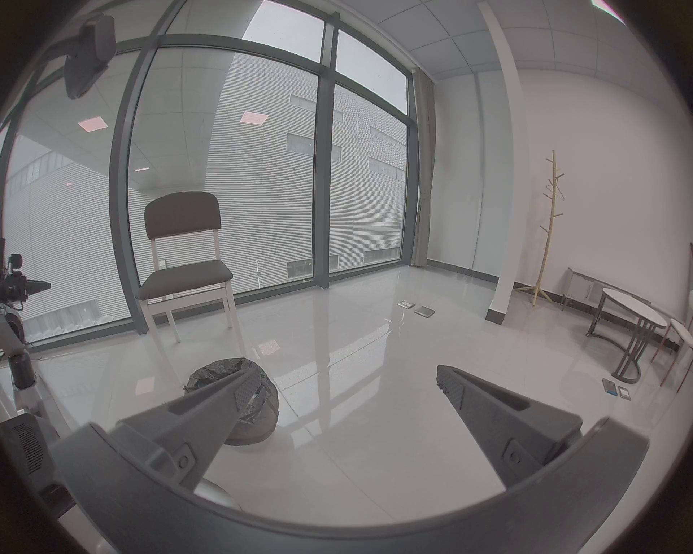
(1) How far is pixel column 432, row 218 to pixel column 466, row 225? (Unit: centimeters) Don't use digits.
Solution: Fifty-one centimetres.
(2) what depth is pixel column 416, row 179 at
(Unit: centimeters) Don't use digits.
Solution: Two hundred twenty-nine centimetres.
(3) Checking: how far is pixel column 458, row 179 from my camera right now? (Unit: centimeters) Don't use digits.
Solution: Two hundred eleven centimetres.
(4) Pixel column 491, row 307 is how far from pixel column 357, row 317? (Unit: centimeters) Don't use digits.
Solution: One hundred one centimetres.
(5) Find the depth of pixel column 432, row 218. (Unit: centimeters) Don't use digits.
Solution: Two hundred forty-nine centimetres.
